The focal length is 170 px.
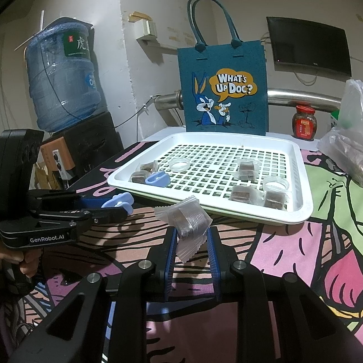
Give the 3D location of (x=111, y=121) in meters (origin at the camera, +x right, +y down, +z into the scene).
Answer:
(-0.267, -0.226, 0.581)

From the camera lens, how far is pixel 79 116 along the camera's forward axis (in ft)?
1.538

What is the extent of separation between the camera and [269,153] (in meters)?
0.334

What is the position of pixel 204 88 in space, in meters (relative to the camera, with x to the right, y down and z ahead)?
(0.067, -0.284, 0.469)

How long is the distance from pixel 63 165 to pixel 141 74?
0.427 m

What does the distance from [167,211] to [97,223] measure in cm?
8.1

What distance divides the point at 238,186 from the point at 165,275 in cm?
17.1

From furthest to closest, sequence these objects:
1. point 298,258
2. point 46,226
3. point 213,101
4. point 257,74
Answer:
point 213,101
point 257,74
point 298,258
point 46,226

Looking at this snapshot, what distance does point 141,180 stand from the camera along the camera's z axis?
0.285m

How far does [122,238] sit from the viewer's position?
211 millimetres

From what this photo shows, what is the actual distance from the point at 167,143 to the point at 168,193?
0.237m

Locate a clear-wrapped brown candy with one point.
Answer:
[190, 223]

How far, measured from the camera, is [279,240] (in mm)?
166

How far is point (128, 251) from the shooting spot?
0.627 ft

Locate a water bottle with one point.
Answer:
(61,83)

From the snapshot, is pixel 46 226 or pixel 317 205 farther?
pixel 317 205

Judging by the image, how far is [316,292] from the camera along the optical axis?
9.8cm

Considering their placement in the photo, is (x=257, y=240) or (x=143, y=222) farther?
(x=143, y=222)

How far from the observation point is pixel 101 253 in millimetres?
191
